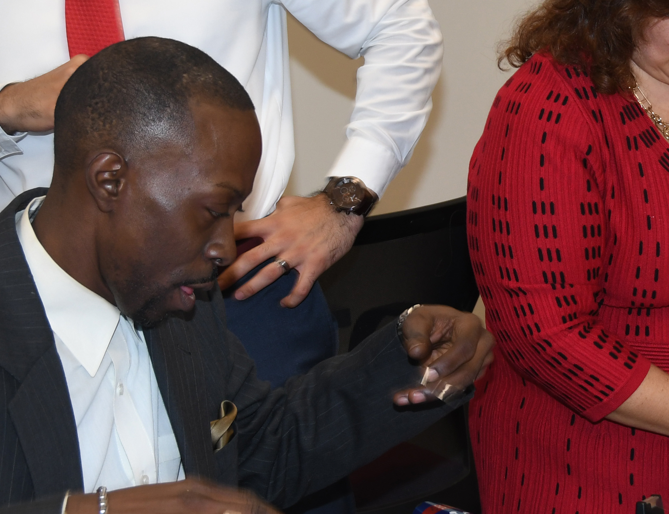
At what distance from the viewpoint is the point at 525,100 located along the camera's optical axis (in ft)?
6.65

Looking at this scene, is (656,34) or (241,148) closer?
(241,148)

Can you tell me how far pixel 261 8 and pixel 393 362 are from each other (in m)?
0.90

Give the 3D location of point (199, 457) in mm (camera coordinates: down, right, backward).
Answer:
(250, -167, -1622)

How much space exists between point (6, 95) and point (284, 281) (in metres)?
0.50

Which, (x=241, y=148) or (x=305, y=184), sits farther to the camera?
(x=305, y=184)

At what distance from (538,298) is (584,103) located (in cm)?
32

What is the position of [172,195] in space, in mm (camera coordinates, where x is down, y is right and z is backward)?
(-66, -173, -1423)

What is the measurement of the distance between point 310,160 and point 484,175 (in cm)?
225

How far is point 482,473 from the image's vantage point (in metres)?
2.24

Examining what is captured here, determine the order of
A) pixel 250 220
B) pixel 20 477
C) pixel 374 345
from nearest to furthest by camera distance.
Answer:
pixel 20 477 → pixel 374 345 → pixel 250 220

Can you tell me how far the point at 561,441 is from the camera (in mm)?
2068

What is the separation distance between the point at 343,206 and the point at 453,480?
2.31ft

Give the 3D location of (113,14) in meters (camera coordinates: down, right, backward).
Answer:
(-0.39, -0.35, -2.16)

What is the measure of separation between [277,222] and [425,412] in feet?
1.54

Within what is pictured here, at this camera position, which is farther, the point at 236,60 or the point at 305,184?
the point at 305,184

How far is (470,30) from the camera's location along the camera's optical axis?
14.9ft

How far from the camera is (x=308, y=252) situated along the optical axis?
2064 millimetres

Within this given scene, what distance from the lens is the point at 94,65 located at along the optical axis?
150 cm

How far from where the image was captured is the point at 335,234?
2117mm

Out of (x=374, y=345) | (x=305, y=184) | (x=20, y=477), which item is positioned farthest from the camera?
(x=305, y=184)

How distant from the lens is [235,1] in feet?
7.45

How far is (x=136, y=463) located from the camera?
1.60 m
